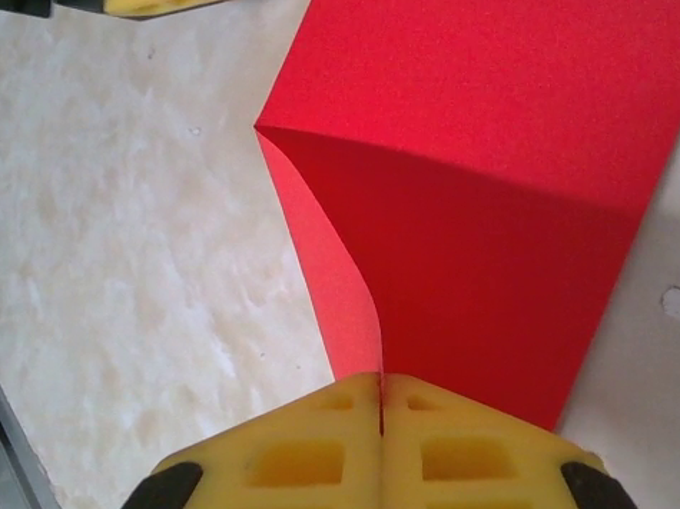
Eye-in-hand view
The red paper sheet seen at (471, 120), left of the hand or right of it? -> right
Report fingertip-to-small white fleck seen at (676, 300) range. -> 6.5 cm
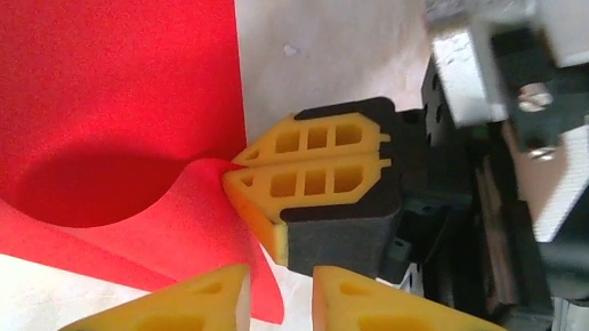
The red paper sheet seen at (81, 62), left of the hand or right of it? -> left
